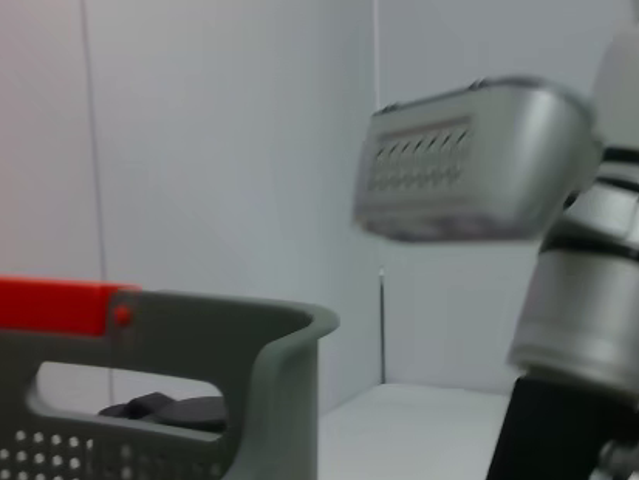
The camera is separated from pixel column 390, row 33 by 0.91 m.
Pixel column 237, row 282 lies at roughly 0.73 m from the camera.
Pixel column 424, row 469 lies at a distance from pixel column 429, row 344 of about 0.24 m.
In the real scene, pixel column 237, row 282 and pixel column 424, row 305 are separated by 0.26 m, point to point.
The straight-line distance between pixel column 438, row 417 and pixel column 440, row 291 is 0.14 m.
